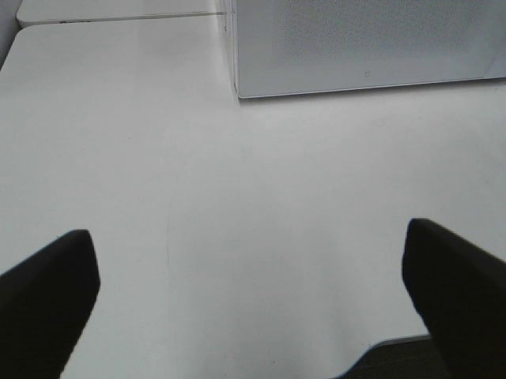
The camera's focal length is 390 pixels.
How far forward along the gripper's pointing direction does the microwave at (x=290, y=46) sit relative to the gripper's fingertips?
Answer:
39.3cm
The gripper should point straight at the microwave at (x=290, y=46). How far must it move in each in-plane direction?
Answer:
right: 5.3cm; up: 4.6cm
